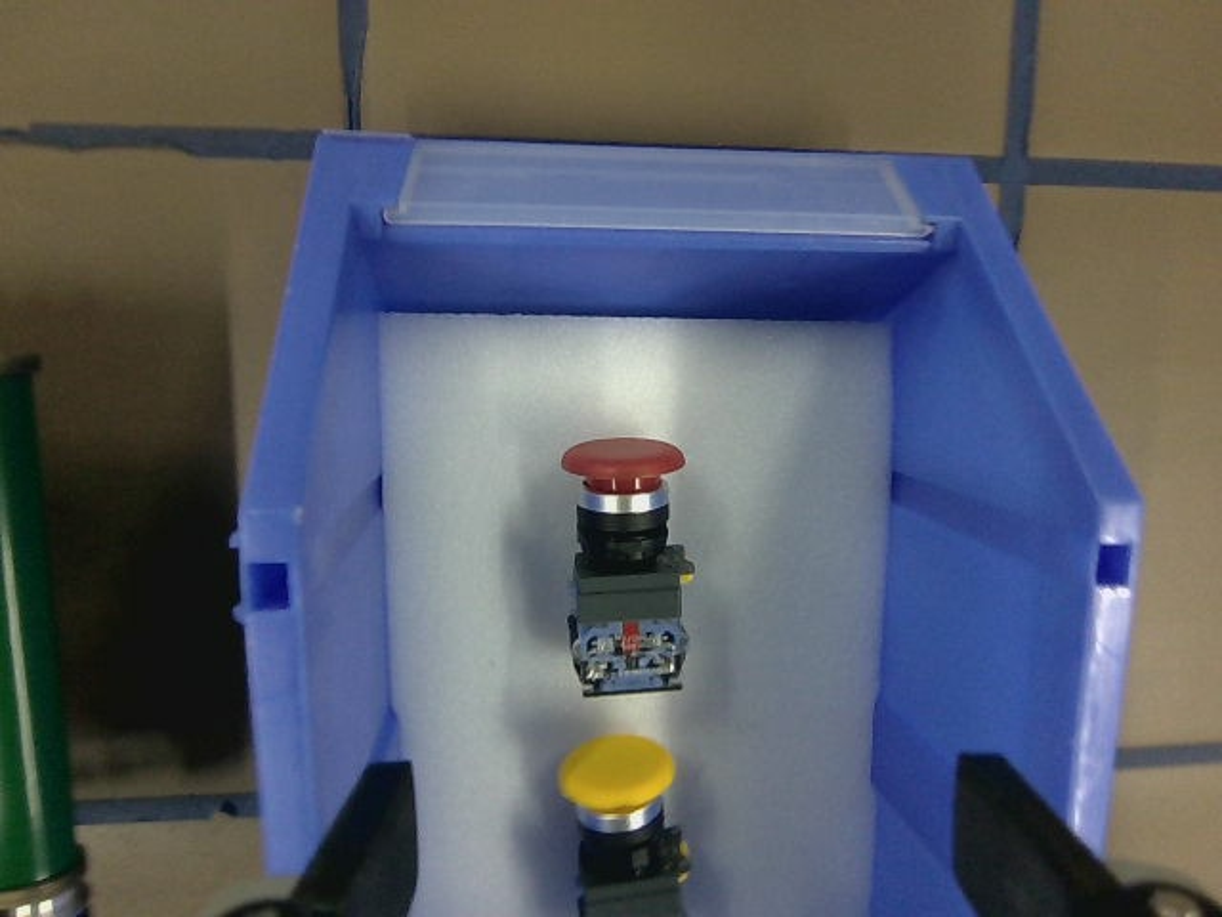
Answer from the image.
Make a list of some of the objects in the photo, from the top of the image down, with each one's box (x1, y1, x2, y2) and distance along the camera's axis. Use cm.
blue plastic bin: [235, 134, 1142, 917], 24.1 cm
white foam sheet: [382, 315, 890, 917], 30.4 cm
green cylinder: [0, 357, 82, 892], 25.6 cm
red push button: [561, 437, 685, 495], 26.5 cm
yellow push button: [558, 736, 676, 814], 29.2 cm

